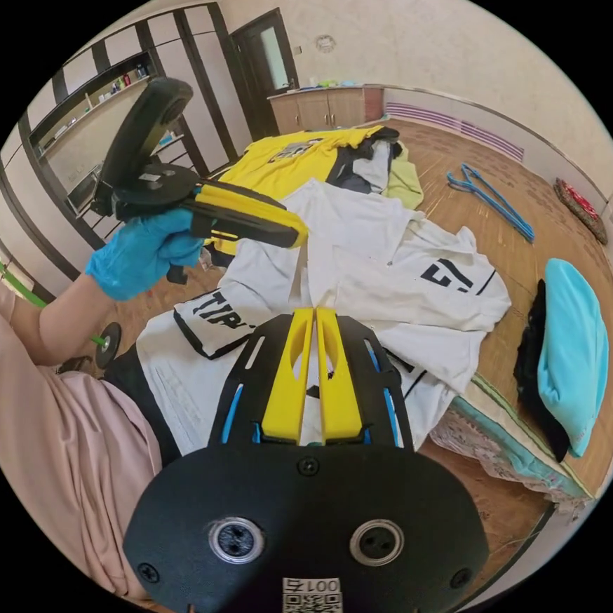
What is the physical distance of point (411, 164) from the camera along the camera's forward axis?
1.446 feet

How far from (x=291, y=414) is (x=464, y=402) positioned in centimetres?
29.7

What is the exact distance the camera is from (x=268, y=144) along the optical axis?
0.638 m

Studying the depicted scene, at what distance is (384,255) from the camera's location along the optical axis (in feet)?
1.089

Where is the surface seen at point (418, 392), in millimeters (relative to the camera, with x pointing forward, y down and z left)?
(211, 107, -142)

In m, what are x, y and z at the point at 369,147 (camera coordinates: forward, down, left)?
(0.446, -0.461, -0.183)

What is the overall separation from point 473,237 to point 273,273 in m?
0.405

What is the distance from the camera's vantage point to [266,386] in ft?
0.233

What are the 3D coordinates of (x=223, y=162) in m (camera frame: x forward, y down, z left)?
(2.276, -2.115, 1.204)

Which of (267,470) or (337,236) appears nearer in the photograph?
(267,470)

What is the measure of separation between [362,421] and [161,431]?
26.4cm

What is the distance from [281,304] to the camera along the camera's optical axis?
12.71 inches

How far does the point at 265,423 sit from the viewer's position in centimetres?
5.9

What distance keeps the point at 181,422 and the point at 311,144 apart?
799 millimetres

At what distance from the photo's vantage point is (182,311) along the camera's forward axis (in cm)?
28.5

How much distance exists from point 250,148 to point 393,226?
0.686 meters

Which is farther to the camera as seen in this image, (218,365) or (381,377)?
(218,365)

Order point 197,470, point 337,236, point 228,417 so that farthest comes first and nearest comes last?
point 337,236
point 228,417
point 197,470

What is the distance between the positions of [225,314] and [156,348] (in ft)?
0.414

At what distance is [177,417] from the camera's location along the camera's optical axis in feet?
0.642

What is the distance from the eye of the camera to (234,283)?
0.361 m

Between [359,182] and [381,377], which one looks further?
[359,182]

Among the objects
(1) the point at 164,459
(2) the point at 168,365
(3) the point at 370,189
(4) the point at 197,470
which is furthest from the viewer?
(3) the point at 370,189
